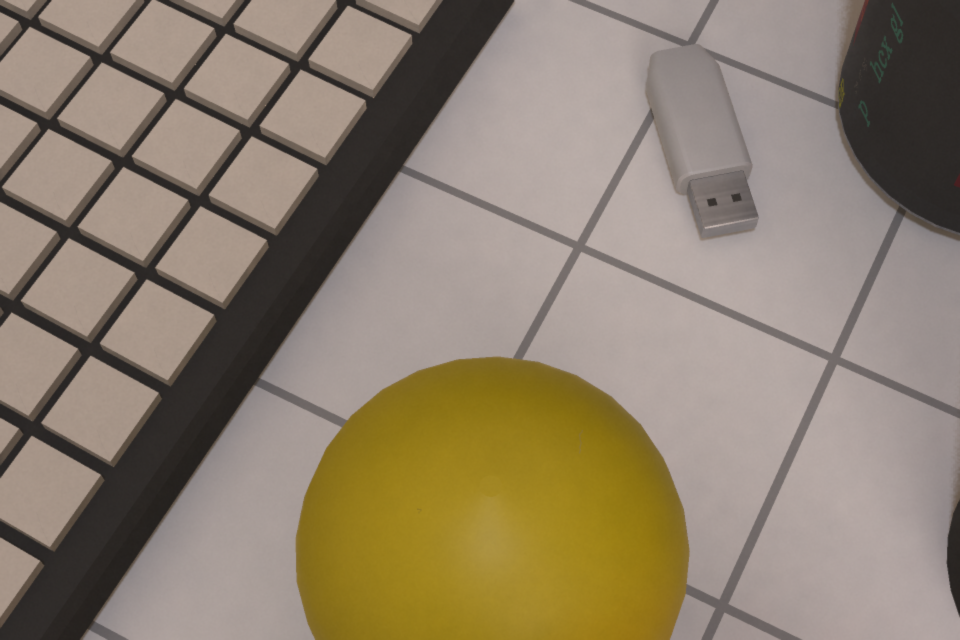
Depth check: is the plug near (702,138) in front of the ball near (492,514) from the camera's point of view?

no

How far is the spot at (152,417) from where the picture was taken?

Maybe 0.299 m.

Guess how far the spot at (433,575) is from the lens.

It's 0.234 m away.

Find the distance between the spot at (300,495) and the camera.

0.306 m or so.

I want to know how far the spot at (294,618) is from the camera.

About 0.296 m.

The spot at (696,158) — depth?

Approximately 0.328 m.

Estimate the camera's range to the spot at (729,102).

It's 0.335 m away.

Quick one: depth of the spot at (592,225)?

Roughly 0.332 m from the viewpoint.

